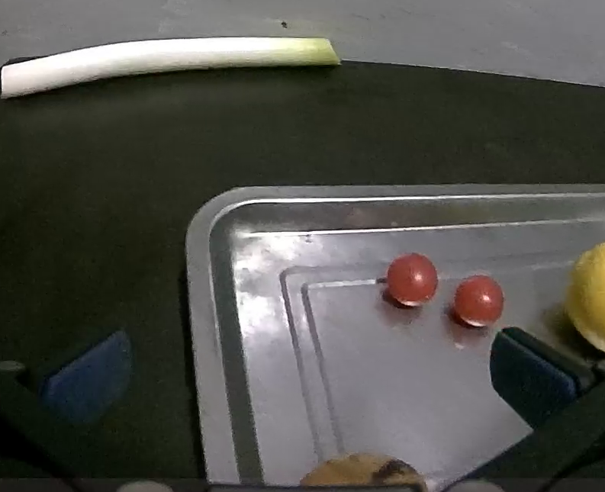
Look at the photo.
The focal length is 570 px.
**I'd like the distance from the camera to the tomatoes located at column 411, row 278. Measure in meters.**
0.257

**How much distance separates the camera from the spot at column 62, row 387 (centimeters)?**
10.4

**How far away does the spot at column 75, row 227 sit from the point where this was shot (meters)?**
0.271

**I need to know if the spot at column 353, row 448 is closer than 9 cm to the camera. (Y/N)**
N

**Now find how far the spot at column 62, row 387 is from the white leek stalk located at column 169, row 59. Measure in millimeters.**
299

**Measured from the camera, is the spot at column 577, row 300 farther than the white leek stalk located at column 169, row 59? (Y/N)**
N

